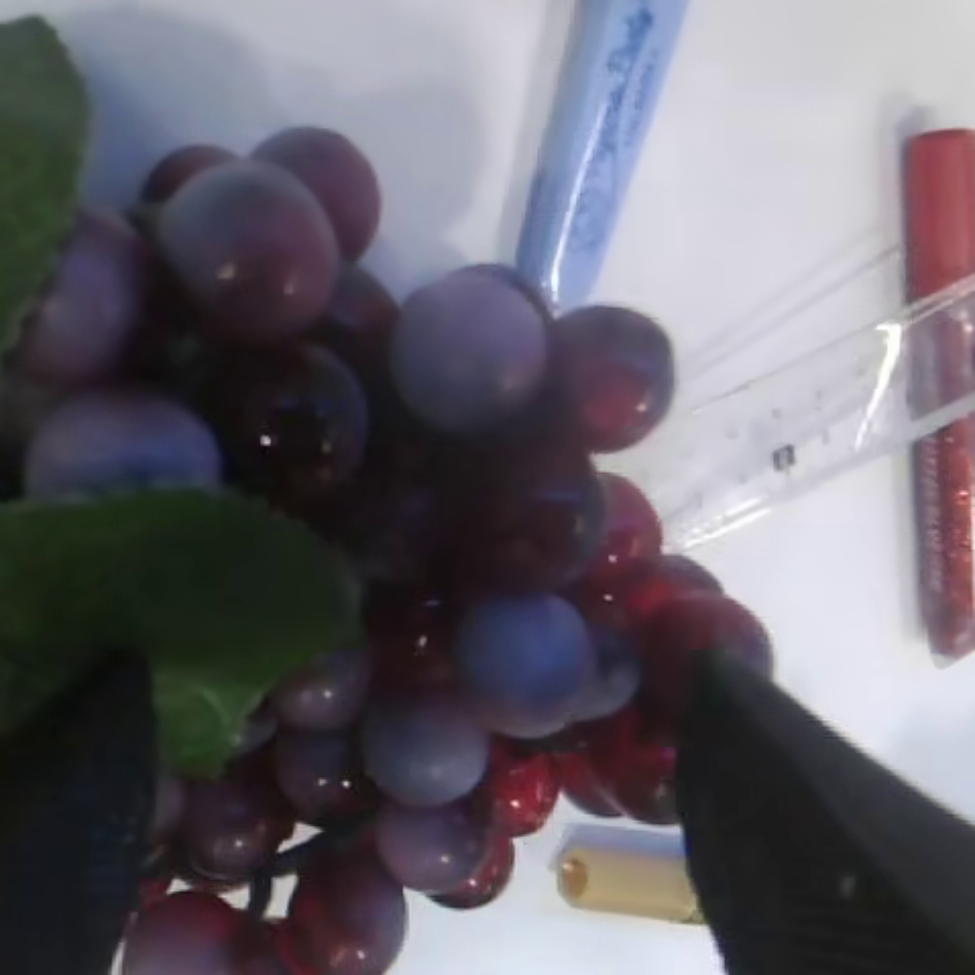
Question: Suppose someone at the camera is told the red pen @ column 943, row 186 is leftward of the grape @ column 324, row 159. Were they told the truth?
Answer: no

Question: As a shutter curtain closes across the frame starting from the right, which is hidden last, the ruler @ column 827, row 414 or the grape @ column 324, row 159?
Answer: the grape

